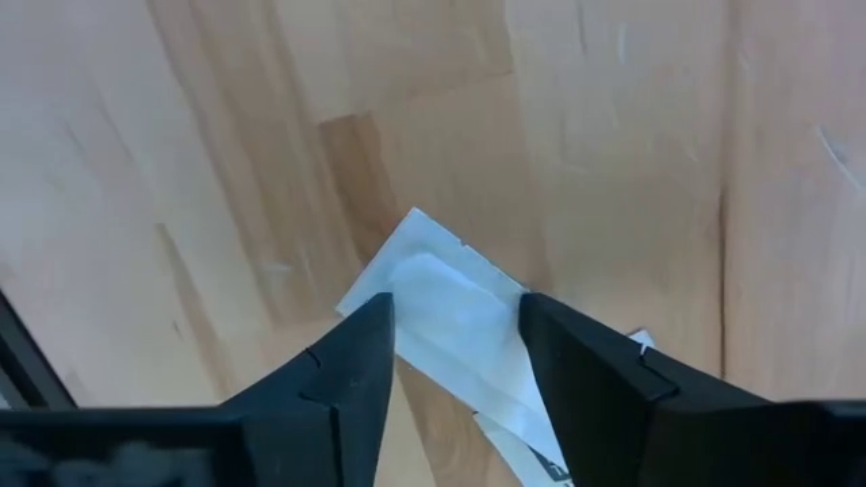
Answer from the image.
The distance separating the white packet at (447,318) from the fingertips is 0.024 m.
